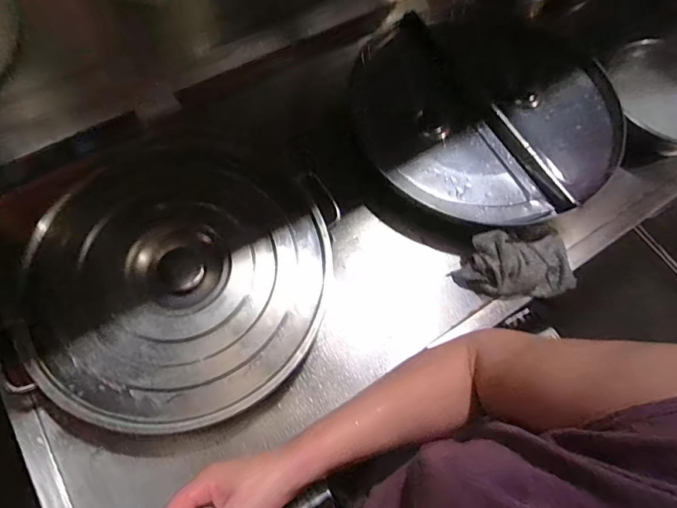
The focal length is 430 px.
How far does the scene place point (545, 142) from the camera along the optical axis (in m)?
0.730

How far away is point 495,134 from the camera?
0.714 metres

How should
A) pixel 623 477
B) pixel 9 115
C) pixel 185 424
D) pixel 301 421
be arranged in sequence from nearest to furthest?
pixel 623 477
pixel 9 115
pixel 185 424
pixel 301 421

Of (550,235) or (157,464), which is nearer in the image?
(157,464)

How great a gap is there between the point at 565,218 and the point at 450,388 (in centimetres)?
62.2

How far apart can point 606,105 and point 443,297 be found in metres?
0.447

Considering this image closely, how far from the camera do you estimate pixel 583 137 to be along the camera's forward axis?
0.737 m

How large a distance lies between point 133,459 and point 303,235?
363 millimetres

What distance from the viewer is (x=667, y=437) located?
7.91 inches

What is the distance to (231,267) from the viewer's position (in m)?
0.601

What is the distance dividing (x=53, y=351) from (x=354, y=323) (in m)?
0.390

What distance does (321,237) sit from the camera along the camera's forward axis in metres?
0.615

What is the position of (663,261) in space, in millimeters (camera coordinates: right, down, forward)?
(1192, 27, 1586)

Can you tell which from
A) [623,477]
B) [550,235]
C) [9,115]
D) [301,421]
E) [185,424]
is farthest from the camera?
[550,235]

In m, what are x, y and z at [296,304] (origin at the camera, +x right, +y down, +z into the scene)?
(-0.057, 0.069, 0.590)

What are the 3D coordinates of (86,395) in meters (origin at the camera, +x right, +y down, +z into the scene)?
(-0.300, 0.169, 0.516)

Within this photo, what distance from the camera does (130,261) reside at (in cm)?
57.8

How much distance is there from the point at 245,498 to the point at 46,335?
0.366 meters

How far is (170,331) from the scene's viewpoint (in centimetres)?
55.6

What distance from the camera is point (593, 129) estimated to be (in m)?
0.739

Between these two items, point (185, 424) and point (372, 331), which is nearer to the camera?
point (185, 424)

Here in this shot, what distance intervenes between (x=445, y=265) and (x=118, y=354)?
47.7cm

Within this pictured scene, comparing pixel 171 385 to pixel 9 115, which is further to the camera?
pixel 171 385
